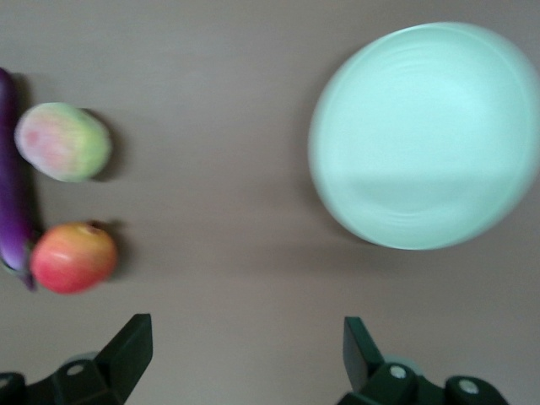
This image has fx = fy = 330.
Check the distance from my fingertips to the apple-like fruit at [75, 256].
23.2 centimetres
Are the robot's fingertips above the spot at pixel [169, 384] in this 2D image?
yes
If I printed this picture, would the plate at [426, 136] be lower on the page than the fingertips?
no
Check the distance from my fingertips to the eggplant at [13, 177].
33.8 centimetres
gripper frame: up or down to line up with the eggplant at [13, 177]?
up
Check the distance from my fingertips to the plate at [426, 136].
28.3 centimetres
